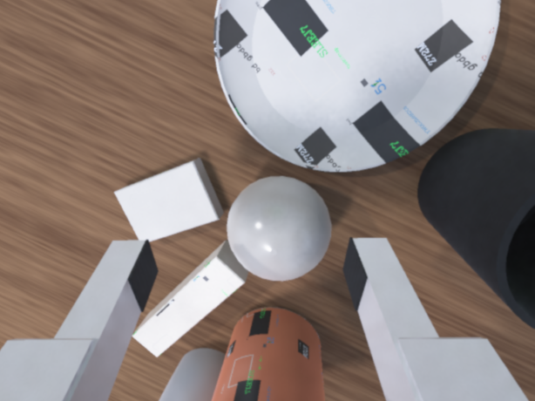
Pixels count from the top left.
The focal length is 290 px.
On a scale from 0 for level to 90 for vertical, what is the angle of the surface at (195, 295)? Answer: ~0 degrees
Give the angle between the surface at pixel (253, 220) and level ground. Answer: ~36 degrees
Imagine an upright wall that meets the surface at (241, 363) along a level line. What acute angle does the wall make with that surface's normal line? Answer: ~90 degrees
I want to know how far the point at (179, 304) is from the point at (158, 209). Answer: ~0.065 m
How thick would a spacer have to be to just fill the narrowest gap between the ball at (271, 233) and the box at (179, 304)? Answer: ~0.015 m
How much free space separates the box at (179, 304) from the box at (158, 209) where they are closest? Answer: ~0.019 m
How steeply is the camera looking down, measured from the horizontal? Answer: ~71 degrees
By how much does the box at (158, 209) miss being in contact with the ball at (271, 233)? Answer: ~0.014 m
